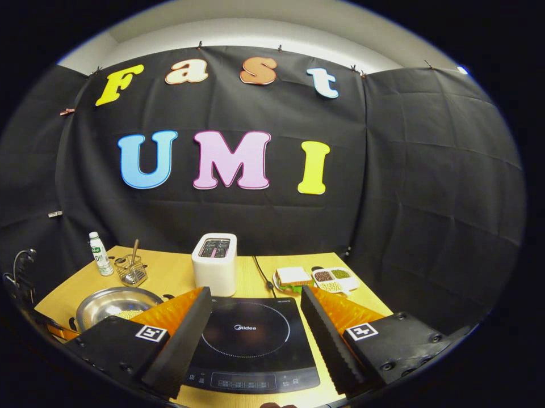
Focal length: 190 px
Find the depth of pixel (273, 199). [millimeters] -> approximately 912 mm
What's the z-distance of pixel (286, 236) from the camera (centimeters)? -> approximately 96.1 cm
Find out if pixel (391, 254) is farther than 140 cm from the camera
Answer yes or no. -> no
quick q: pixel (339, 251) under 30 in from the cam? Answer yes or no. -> no
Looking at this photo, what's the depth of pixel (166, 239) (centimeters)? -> approximately 81.1 cm
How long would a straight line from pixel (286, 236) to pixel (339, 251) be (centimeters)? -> approximately 38.5 cm
